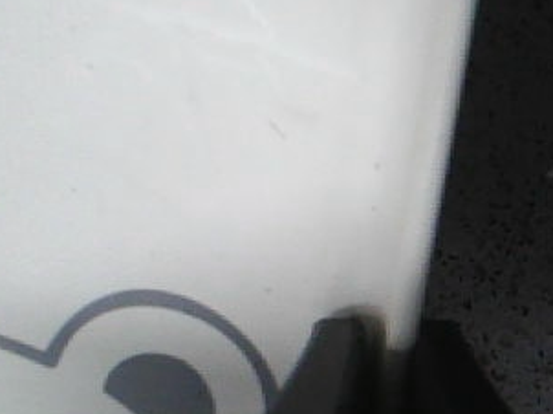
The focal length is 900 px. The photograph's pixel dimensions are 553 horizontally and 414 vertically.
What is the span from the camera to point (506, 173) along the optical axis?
0.707 ft

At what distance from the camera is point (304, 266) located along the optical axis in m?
0.13

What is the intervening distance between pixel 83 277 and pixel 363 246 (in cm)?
4.2

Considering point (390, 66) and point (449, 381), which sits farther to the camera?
point (390, 66)

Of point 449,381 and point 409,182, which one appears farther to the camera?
point 409,182

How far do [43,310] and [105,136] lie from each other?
0.03 meters

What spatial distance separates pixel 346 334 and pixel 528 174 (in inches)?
4.68

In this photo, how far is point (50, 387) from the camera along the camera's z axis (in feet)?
0.45

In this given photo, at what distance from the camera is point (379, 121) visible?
5.05 inches

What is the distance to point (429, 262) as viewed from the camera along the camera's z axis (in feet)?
0.73

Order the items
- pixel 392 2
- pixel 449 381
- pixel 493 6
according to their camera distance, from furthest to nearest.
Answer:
1. pixel 493 6
2. pixel 392 2
3. pixel 449 381

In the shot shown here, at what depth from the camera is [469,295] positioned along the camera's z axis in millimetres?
221

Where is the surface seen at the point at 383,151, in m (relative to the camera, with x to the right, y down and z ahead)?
(0.015, -0.008, 0.129)

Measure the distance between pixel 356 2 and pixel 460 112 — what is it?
0.320ft

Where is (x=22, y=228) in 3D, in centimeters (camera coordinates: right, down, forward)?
(-3.7, 0.3, 14.1)

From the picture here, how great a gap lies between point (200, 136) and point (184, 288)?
0.02 m

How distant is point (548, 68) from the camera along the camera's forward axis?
0.21 m

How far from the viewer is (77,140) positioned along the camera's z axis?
0.450ft

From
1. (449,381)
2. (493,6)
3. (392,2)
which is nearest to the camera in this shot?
(449,381)

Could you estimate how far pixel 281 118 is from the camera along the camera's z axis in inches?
5.11

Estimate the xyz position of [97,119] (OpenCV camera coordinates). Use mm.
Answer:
(-26, -13, 136)

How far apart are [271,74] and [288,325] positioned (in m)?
0.04
